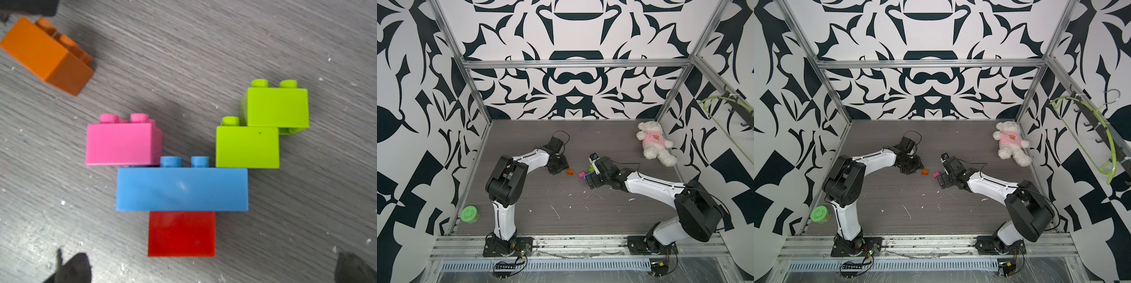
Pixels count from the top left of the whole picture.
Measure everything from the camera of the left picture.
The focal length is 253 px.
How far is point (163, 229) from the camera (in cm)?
11.9
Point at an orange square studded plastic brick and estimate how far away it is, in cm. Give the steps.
Location: (45, 57)
Edges: (34, 74), (64, 35)
Size in the image = sqrt((64 - 34)**2 + (74 - 35)**2) = 49 px
True size ~ 2.6 cm
Distance = focal length * true size / size in the image = 253 * 2.6 / 49 = 13.4 cm
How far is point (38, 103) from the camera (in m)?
0.16
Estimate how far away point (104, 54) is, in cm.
16.2
